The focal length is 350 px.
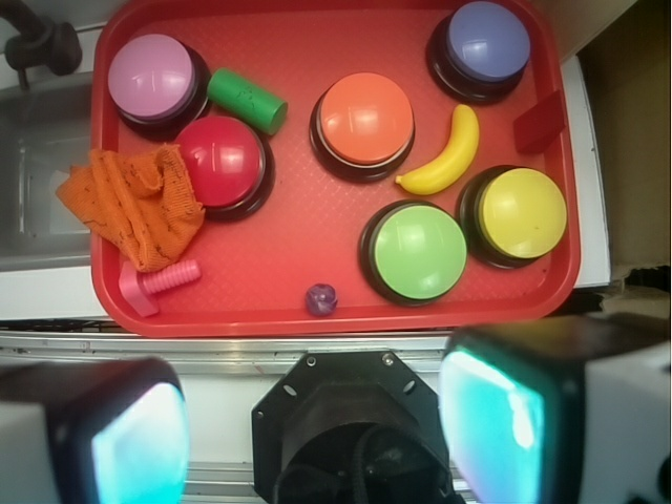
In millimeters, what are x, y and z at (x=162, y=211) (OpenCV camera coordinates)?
(-126, -36, 274)

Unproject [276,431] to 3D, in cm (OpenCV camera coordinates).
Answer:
(-3.2, 13.2, 25.9)

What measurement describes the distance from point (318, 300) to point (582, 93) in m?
0.34

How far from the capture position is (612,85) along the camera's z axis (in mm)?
308

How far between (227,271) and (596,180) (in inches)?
14.31

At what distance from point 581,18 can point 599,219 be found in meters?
0.19

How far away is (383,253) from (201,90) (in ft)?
0.64

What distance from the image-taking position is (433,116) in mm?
299

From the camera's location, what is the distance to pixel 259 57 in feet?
0.98

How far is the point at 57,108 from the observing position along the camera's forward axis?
293 millimetres

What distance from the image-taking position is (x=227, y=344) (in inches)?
11.00

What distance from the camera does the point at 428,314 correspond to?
28.1cm

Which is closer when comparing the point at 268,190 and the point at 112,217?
the point at 112,217

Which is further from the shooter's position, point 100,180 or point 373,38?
point 373,38

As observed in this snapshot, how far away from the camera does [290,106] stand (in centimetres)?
29.6

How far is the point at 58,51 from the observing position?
0.915ft

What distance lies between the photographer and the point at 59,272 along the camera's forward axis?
286 mm

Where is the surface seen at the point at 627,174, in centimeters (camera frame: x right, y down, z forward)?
(29.4, -7.9, 30.4)

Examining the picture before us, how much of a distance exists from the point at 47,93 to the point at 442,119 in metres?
0.36

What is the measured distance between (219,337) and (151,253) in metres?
0.09
